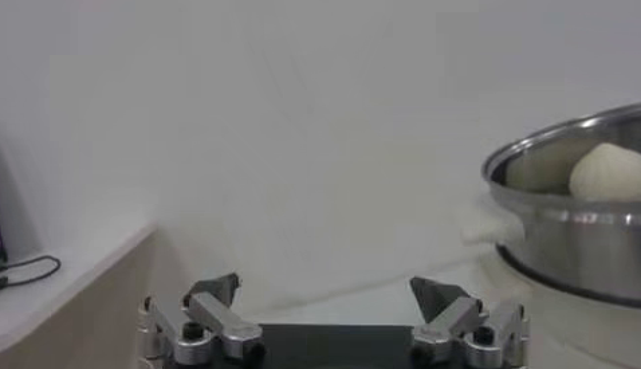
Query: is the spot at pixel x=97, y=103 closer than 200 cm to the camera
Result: yep
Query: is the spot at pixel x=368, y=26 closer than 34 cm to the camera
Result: nope
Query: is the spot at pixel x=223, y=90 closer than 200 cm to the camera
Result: yep
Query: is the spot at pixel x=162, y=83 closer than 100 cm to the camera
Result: yep
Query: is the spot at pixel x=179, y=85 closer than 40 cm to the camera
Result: nope
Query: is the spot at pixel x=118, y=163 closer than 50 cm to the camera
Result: nope
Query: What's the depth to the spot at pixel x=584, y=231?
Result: 30.0 cm
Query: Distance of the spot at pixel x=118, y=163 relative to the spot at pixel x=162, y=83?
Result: 15.5 cm
